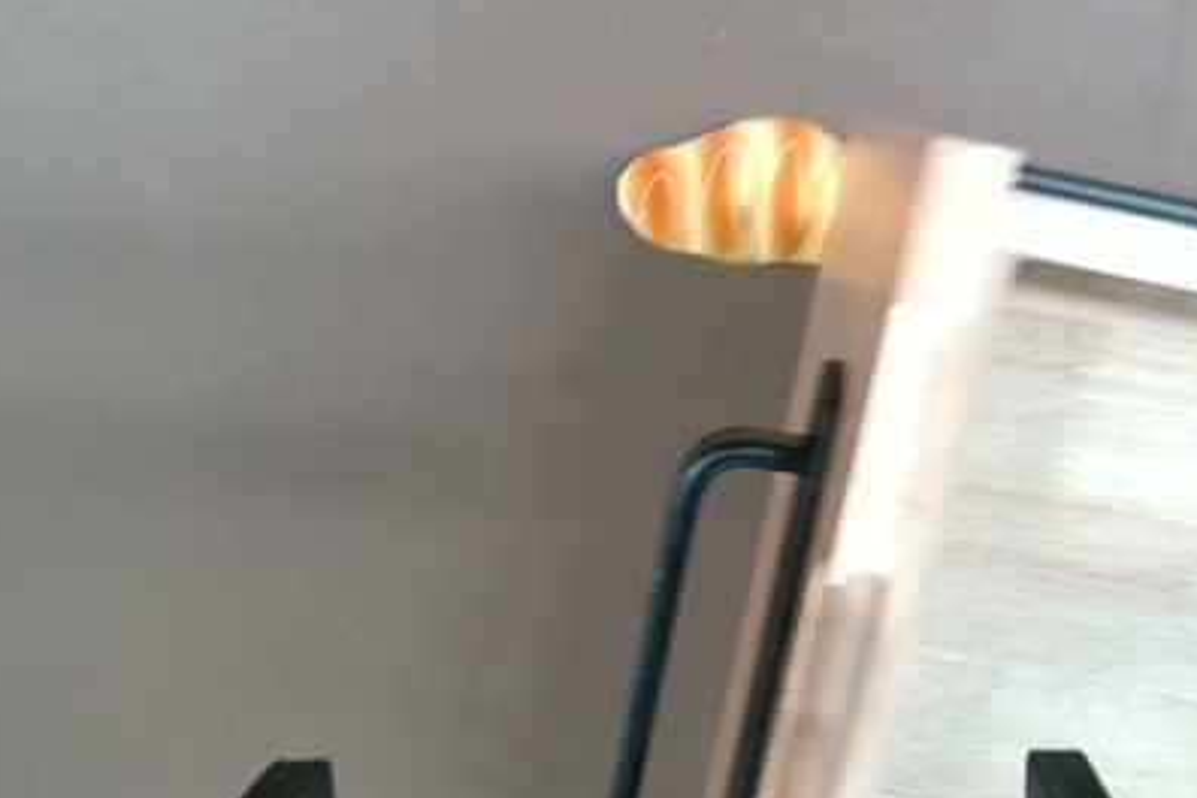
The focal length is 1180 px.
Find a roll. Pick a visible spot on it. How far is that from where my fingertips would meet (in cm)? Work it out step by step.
Where the fingertips would meet: at (671, 719), depth ≈ 16.3 cm
Roll: at (733, 188), depth ≈ 49.2 cm
Forward = object depth - fingertip depth = 49.2 - 16.3 = 32.9 cm
Right of the fingertips ≈ 0.1 cm
Down from the fingertips ≈ -11.7 cm
Straight-line distance = √(forward² + right² + down²) = √(32.9² + 0.1² + (-11.7)²) = 34.9 cm
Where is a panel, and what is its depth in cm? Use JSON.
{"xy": [887, 509], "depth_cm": 23.5}
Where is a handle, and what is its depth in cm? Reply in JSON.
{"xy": [639, 726], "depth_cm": 29.8}
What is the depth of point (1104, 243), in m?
0.263
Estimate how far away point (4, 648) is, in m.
0.558
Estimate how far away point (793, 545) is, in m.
0.276
